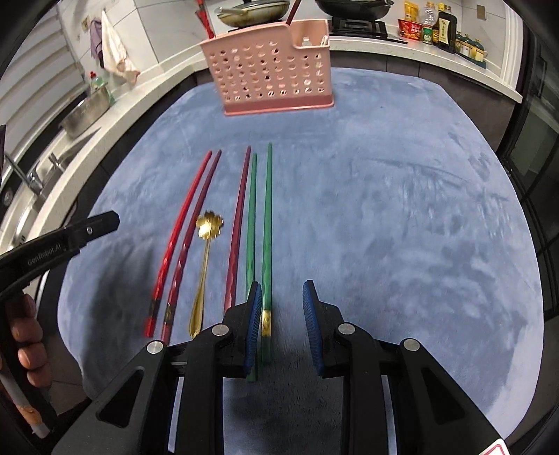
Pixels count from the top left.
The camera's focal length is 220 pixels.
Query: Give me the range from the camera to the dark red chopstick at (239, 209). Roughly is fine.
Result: 21 cm
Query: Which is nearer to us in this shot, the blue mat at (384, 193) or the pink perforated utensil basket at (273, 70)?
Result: The blue mat
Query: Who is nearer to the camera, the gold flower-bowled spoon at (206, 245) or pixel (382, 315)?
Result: Pixel (382, 315)
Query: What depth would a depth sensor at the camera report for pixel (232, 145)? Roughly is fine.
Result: 28 cm
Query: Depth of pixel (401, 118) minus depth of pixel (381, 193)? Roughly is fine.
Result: 6 cm
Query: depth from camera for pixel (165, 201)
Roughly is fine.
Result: 25 cm
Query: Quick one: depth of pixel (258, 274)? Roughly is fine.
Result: 18 cm
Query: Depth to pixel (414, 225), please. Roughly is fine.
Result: 17 cm
